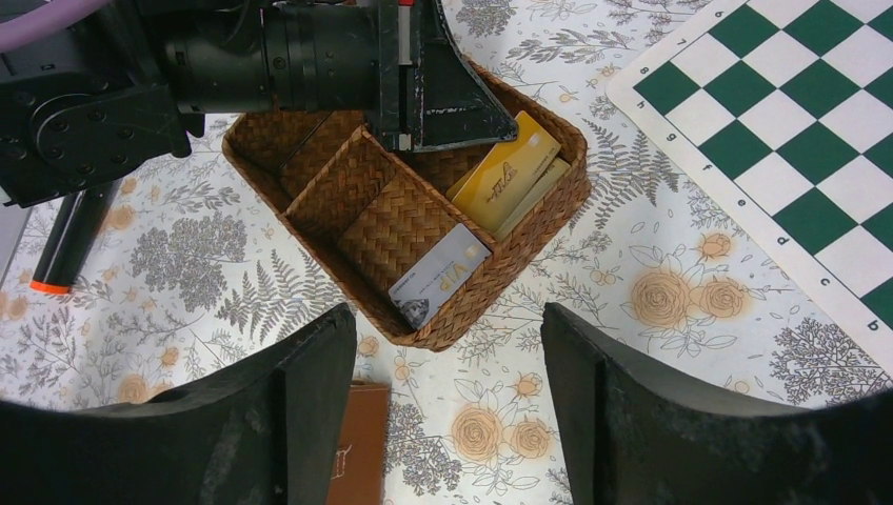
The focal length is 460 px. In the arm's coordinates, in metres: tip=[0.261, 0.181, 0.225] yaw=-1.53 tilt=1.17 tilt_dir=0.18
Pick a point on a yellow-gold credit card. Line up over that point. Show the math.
Yellow-gold credit card: pixel (500, 181)
Where the gripper would land: (537, 354)
Offset right in the image ≈ -0.016 m
Offset up in the image ≈ 0.127 m
Image right, in the arm's axes = (cos(yaw), sin(yaw)) = (cos(-1.53), sin(-1.53)) = (0.041, -0.999)
Image up, in the arm's axes = (-sin(yaw), cos(yaw)) = (0.999, 0.041)
Move = offset right · image right + offset up · image up = -0.016 · (0.041, -0.999) + 0.127 · (0.999, 0.041) = (0.126, 0.021) m
New position = tip + move = (0.261, 0.181) + (0.126, 0.021) = (0.387, 0.202) m
Length of the move = √(0.126² + 0.021²) = 0.128 m
Lined up before moving (within 0.02 m)? 0.128 ≥ 0.02, so no
